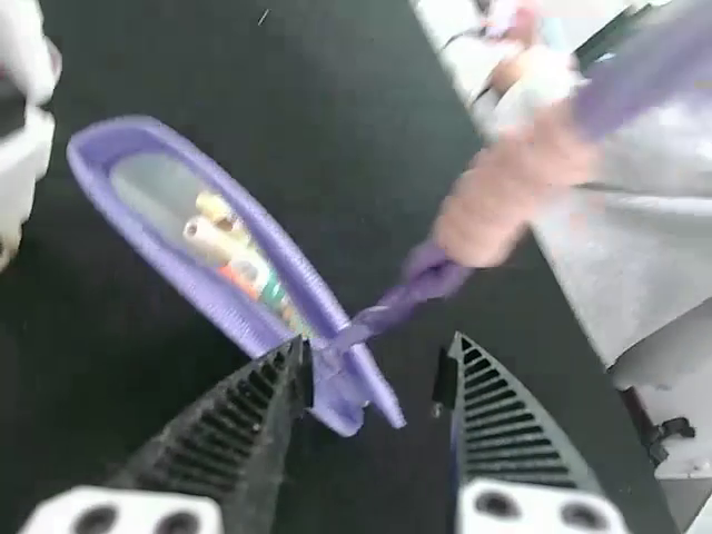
1. Depth estimate for the point at column 71, row 181, please.
The camera is 307 mm from the point at column 71, row 181.
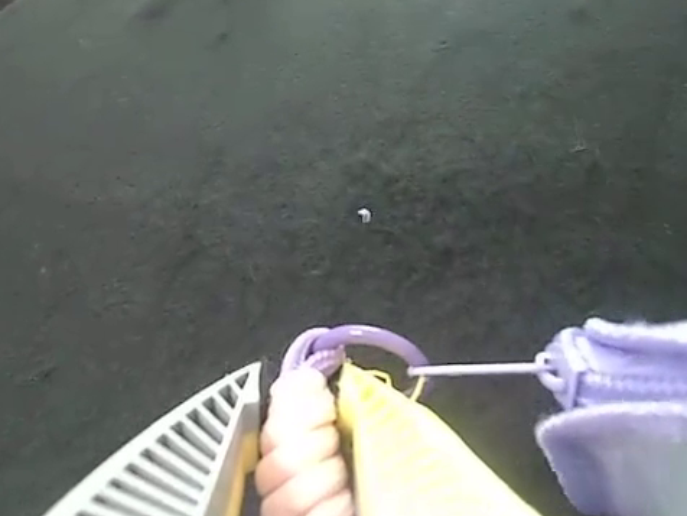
2. Depth estimate for the point at column 386, row 57, please.
The camera is 361 mm from the point at column 386, row 57.
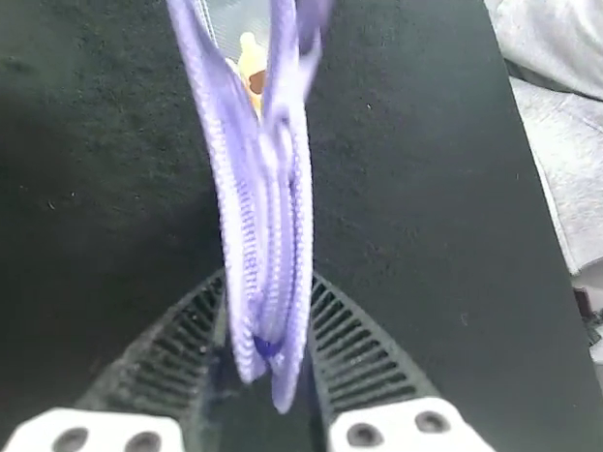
3. Depth estimate for the black table at column 91, row 188, please.
The camera is 248 mm from the black table at column 91, row 188.
